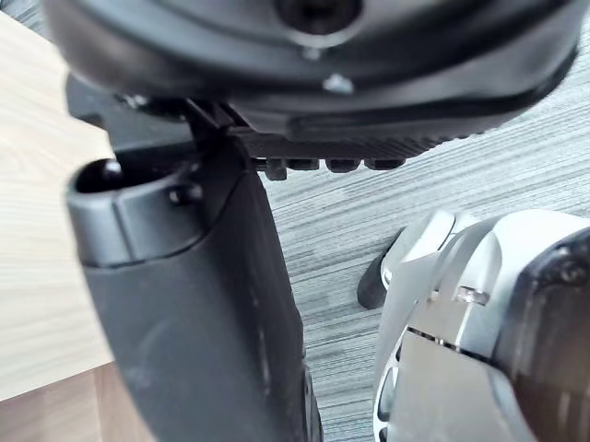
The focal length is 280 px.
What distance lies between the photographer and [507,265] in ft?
0.42

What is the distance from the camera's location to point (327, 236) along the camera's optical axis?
622mm

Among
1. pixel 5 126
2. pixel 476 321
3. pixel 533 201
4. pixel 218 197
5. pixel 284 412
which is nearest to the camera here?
pixel 218 197

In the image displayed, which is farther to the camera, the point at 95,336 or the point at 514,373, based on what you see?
the point at 95,336

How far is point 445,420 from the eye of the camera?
123 mm

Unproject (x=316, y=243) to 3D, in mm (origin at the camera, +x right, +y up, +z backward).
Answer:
(36, -41, -627)

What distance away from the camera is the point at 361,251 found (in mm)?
596

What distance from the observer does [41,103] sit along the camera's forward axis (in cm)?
32.3

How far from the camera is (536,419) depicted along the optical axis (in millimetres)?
88

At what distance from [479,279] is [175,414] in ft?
0.45

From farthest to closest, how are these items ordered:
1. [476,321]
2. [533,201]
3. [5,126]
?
[533,201], [5,126], [476,321]

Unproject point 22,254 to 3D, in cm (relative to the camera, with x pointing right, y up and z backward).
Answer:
(-27.0, -2.8, -26.4)

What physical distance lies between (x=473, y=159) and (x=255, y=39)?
0.62 m

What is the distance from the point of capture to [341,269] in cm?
60.4

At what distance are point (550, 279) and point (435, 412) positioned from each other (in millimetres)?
82

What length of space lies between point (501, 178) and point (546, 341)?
543mm

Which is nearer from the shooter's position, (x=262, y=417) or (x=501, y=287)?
(x=262, y=417)

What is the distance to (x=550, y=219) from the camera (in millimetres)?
130

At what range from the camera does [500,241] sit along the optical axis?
0.14 m

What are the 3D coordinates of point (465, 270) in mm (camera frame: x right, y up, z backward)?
(87, -24, -147)

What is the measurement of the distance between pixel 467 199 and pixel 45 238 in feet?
2.14

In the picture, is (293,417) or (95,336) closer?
(293,417)

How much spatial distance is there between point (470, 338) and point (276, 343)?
0.342 feet
